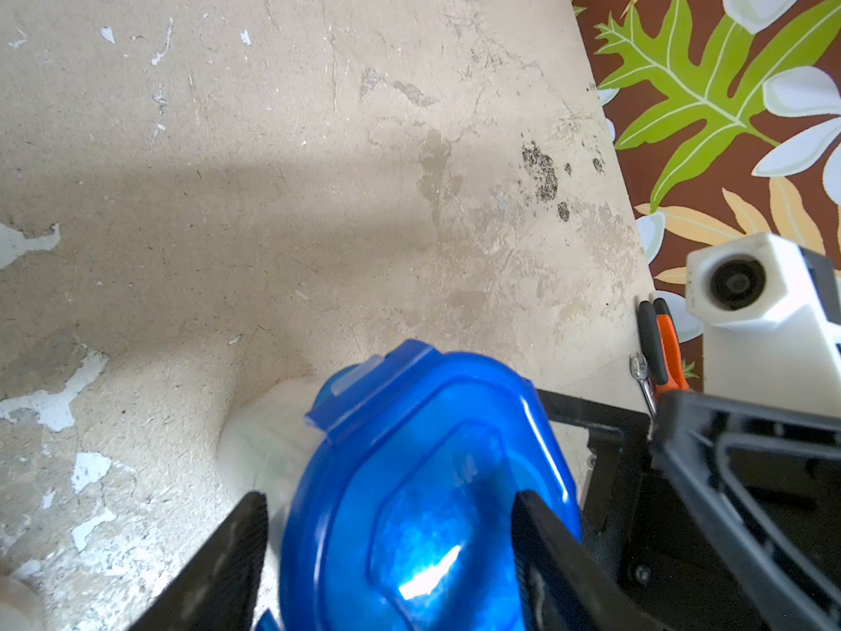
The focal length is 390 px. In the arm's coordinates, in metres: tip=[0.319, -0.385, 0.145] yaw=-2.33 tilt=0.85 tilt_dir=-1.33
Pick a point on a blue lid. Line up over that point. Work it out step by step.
Blue lid: pixel (399, 567)
Going straight down, the gripper lands at: (395, 515)
Error right in the image ≈ -0.003 m
Error up in the image ≈ -0.007 m
Image right, in the arm's axes = (cos(yaw), sin(yaw)) = (cos(-2.33), sin(-2.33)) = (-0.688, -0.725)
Image up, in the arm's axes = (-sin(yaw), cos(yaw)) = (0.725, -0.688)
Move = error right × image right + error up × image up = -0.003 × (-0.688, -0.725) + (-0.007) × (0.725, -0.688) = (-0.003, 0.007) m
Target = tip + move = (0.319, -0.385) + (-0.003, 0.007) = (0.316, -0.378) m
Length of the move = √((-0.003)² + 0.007²) = 0.008 m
Already lined up (within 0.02 m)? 0.008 < 0.02, so yes
